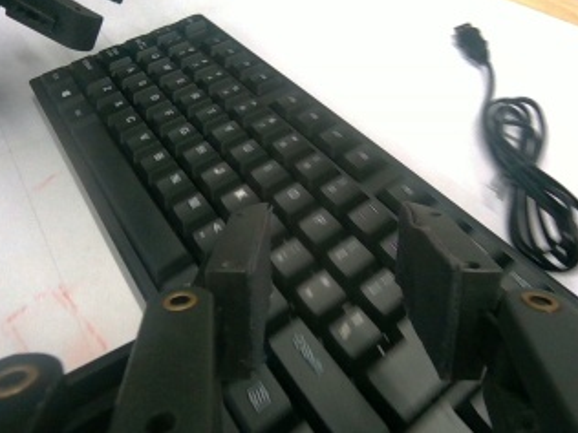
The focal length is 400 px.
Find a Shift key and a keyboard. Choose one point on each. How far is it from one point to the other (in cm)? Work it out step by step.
Shift key: pixel (310, 373), depth ≈ 12.9 cm
Keyboard: pixel (196, 136), depth ≈ 20.5 cm
Difference in the image plane ≈ 10.8 cm
Depth difference = 20.5 - 12.9 = 7.6 cm
Total distance = sqrt(difference in the image plane^2 + depth difference^2) = sqrt(10.8^2 + 7.6^2) = 13.2 cm
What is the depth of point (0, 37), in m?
0.318
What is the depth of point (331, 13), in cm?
32.7
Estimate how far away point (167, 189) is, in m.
0.183
